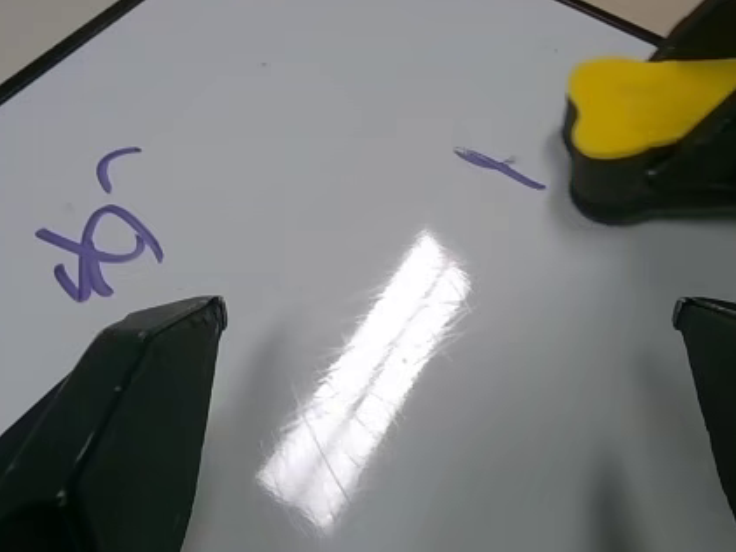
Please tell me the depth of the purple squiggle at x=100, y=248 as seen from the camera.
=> About 0.141 meters.
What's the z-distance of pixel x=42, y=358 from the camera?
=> That's 0.127 meters.
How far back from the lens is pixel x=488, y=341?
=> The depth is 0.139 meters.
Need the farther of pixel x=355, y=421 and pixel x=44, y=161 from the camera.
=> Pixel x=44, y=161.
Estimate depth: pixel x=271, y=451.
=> Approximately 0.122 meters.
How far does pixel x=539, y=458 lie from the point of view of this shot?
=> Roughly 0.125 meters.
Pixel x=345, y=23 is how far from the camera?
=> Looks like 0.188 meters.
